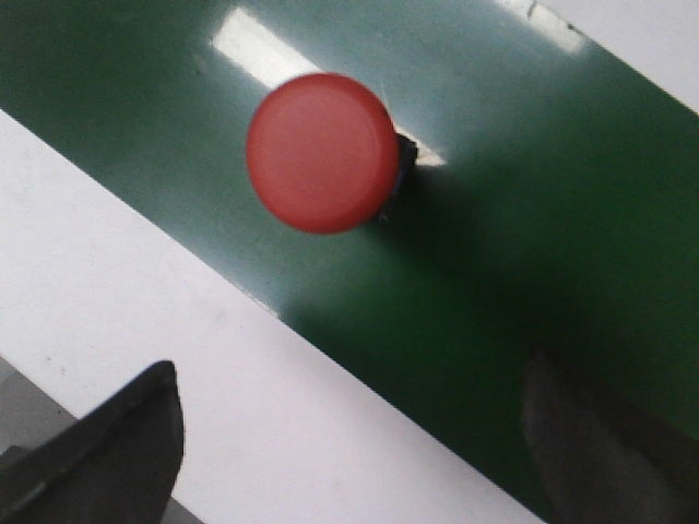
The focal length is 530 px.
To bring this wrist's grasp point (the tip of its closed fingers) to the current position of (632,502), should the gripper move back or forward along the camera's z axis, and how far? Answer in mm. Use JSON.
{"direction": "back", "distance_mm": 41}

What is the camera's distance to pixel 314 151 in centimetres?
9.2

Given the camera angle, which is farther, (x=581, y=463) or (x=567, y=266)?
(x=567, y=266)

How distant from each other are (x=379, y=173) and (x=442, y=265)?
0.111 m

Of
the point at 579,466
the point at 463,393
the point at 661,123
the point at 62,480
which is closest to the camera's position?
the point at 62,480

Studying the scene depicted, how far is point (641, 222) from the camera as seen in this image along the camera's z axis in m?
0.185

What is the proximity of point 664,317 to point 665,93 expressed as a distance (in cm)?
7.6

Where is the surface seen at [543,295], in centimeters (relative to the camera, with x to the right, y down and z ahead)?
(6.8, 1.6, 19.3)

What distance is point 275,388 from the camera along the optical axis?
288 millimetres

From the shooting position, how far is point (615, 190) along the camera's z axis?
7.27 inches

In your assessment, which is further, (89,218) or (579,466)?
(89,218)

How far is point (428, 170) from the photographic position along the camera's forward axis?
193 mm

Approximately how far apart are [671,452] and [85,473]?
8.2 centimetres

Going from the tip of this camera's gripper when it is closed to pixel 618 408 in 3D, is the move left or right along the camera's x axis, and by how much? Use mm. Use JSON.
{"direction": "right", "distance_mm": 42}

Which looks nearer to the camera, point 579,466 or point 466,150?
point 579,466

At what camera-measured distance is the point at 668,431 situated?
78 millimetres

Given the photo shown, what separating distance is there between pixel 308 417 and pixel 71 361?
0.137 metres

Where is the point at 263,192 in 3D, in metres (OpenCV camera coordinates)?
(-0.016, -0.010, 0.096)

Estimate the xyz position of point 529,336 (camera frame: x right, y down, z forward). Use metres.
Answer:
(0.064, 0.031, 0.195)

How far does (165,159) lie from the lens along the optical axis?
20.5 centimetres

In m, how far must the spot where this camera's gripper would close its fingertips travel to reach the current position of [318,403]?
0.176

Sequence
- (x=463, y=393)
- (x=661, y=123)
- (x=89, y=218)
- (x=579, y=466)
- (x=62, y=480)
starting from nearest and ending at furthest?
(x=62, y=480) → (x=579, y=466) → (x=661, y=123) → (x=463, y=393) → (x=89, y=218)

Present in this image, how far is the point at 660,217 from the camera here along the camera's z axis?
183 millimetres

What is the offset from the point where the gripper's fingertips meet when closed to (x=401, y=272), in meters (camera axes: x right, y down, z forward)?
(0.017, -0.024, 0.082)

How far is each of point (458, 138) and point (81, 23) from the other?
0.482ft

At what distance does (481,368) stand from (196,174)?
0.130 m

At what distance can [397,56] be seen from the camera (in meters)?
0.189
